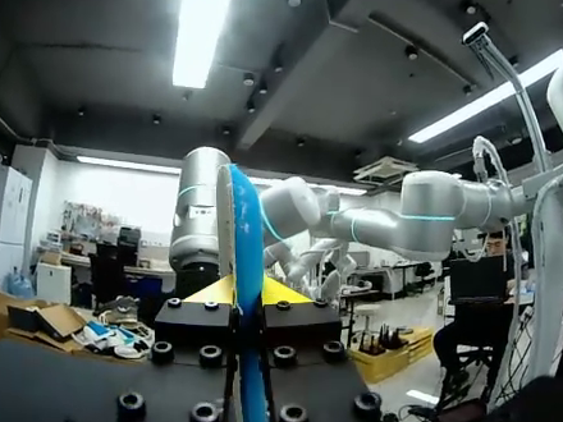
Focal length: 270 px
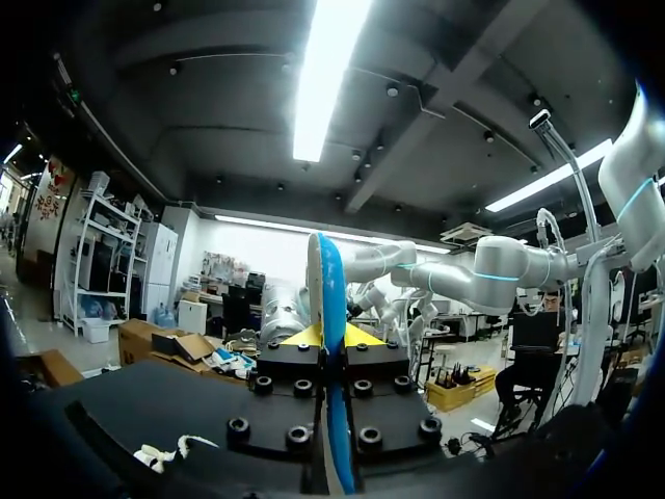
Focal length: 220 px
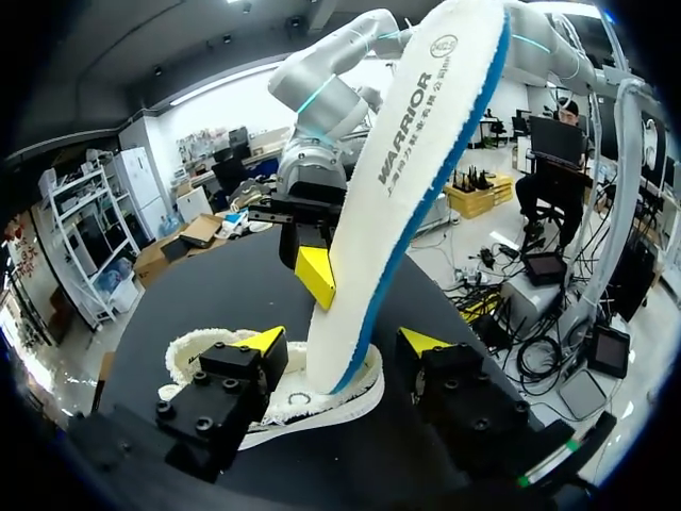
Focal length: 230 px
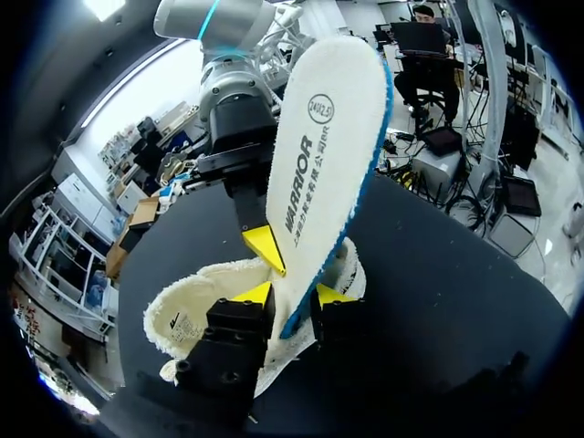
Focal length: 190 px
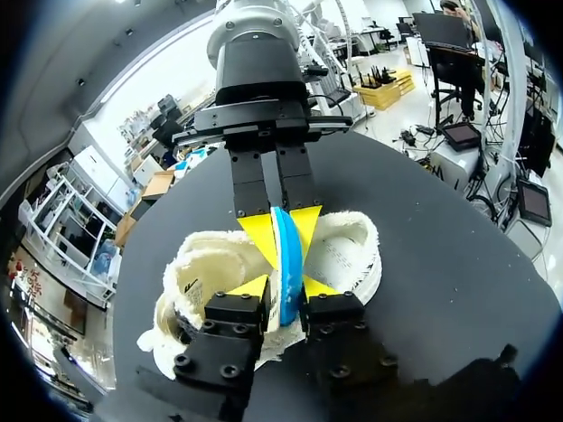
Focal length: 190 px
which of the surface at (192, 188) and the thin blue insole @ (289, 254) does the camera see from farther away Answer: surface at (192, 188)
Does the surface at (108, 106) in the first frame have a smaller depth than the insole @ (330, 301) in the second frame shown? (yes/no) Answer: no
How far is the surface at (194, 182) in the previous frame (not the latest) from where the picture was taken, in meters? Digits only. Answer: 0.15
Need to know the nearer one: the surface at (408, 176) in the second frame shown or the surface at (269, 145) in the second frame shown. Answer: surface at (269, 145) in the second frame shown
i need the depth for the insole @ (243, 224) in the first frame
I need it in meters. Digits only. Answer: 0.10
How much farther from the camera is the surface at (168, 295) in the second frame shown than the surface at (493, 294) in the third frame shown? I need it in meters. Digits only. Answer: 2.45
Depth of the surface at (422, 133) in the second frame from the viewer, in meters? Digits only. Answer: 2.26
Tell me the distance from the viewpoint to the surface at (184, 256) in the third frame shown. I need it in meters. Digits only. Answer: 1.14
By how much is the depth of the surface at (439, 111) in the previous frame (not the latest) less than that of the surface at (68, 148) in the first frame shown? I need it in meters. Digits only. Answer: 2.21
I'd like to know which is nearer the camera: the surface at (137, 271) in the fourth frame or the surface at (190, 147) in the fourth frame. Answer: surface at (137, 271) in the fourth frame
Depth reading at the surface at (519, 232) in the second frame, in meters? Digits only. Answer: 3.96
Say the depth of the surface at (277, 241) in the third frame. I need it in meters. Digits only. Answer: 0.53
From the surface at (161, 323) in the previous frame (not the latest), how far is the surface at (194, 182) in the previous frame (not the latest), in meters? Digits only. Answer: 0.12
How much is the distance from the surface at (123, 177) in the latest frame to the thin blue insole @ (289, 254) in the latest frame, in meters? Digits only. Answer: 4.86
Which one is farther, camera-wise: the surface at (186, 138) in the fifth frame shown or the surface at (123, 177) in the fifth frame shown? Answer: surface at (123, 177) in the fifth frame shown
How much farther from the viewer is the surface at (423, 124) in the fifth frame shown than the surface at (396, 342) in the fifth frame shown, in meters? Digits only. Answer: 1.15
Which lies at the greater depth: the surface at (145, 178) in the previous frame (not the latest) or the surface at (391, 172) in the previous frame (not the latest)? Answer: surface at (145, 178) in the previous frame (not the latest)
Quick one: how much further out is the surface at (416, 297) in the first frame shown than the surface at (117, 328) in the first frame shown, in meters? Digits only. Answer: 4.23
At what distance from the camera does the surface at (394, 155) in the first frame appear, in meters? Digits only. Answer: 5.15
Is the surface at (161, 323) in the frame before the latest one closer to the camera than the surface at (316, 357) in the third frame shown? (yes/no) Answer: yes
